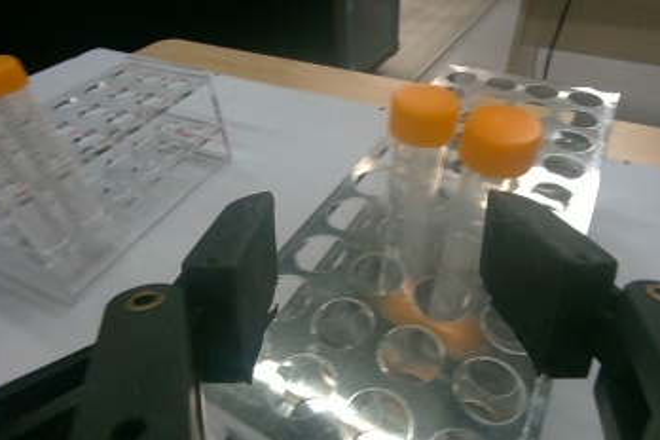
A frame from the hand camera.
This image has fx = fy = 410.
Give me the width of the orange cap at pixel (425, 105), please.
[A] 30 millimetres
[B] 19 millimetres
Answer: B
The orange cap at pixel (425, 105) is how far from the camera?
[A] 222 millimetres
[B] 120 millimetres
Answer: B
